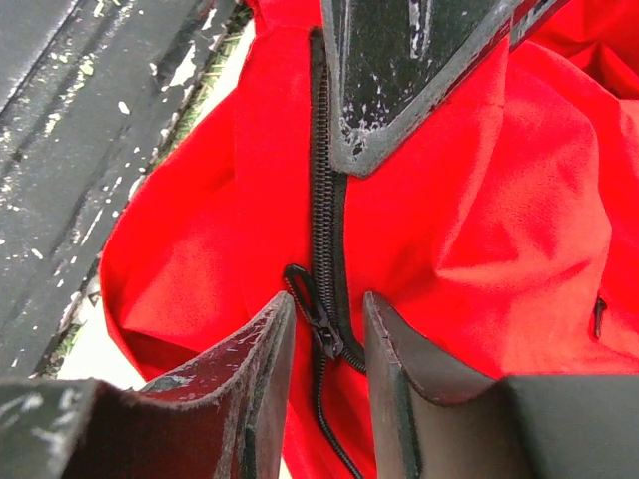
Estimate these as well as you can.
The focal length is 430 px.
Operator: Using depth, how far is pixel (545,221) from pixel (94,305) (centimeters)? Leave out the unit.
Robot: 19.5
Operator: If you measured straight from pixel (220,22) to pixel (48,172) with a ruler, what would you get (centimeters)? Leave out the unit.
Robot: 11.8
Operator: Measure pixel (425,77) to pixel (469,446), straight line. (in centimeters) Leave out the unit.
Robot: 8.2
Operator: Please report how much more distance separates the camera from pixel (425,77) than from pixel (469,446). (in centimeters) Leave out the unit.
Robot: 5.5
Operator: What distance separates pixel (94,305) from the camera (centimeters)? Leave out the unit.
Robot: 20.0
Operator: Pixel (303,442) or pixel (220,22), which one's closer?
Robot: pixel (303,442)
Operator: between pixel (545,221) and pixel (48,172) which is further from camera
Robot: pixel (48,172)
